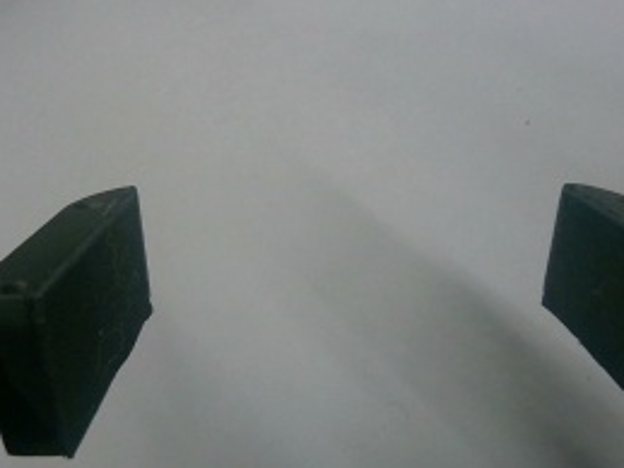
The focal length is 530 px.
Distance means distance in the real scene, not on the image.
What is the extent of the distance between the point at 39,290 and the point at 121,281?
23 millimetres

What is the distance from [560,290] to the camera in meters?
0.093

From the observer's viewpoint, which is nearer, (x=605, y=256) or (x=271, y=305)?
(x=605, y=256)

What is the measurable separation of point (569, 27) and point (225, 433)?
0.515 ft

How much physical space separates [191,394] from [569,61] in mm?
147

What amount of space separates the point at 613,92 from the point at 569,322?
3.51 inches

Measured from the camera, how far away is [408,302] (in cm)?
13.8

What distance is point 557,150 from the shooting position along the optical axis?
145mm

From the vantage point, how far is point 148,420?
0.145 meters

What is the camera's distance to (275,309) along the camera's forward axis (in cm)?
14.9

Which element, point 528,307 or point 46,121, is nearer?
point 528,307

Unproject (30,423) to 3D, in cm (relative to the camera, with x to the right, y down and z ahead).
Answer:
(-3.9, 2.6, 7.2)

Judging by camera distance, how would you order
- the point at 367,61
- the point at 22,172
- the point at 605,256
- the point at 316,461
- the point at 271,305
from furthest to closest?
the point at 22,172
the point at 367,61
the point at 271,305
the point at 316,461
the point at 605,256

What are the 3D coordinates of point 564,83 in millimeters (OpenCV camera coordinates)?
(75, -44, 153)

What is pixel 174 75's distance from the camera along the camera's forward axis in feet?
0.672

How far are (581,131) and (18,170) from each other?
0.202m

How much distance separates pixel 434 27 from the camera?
6.98 inches

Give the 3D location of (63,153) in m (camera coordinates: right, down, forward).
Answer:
(-0.097, -0.032, 0.203)

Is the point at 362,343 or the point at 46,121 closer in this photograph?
the point at 362,343

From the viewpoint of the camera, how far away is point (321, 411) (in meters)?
0.133

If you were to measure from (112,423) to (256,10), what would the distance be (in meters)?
0.159

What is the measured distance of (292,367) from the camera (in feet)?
0.459

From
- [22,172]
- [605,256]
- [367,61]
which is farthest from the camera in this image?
[22,172]
